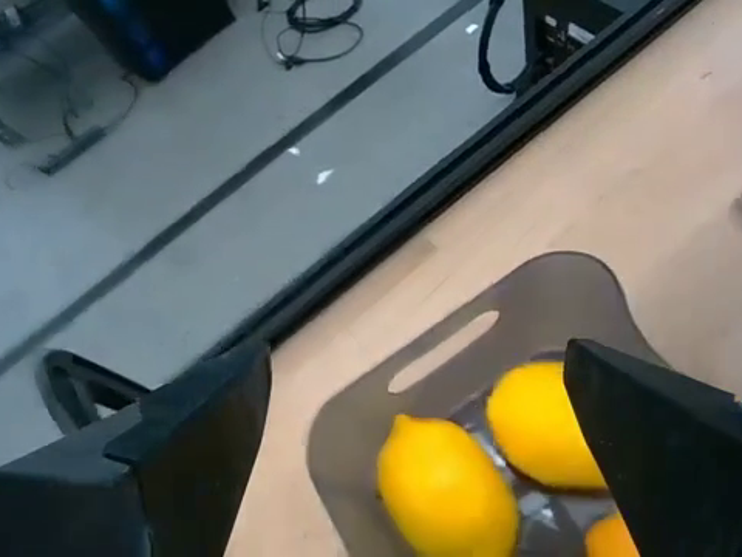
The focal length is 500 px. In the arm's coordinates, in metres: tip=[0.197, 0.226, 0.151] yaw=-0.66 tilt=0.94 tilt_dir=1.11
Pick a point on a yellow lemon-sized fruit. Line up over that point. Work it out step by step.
Yellow lemon-sized fruit: pixel (447, 495)
Where the gripper would land: (472, 473)
Gap right in the image ≈ -0.011 m
Gap up in the image ≈ -0.007 m
Image right, in the arm's axes = (cos(yaw), sin(yaw)) = (cos(-0.66), sin(-0.66)) = (0.790, -0.613)
Image up, in the arm's axes = (-sin(yaw), cos(yaw)) = (0.613, 0.790)
Move = gap right * image right + gap up * image up = -0.011 * (0.790, -0.613) + (-0.007) * (0.613, 0.790) = (-0.013, 0.001) m
Goal = tip + move = (0.197, 0.226) + (-0.013, 0.001) = (0.184, 0.227) m
Distance to move = sqrt((-0.013)^2 + 0.001^2) = 0.013 m
Lined up before the move (within 0.02 m)? 0.013 < 0.02, so yes
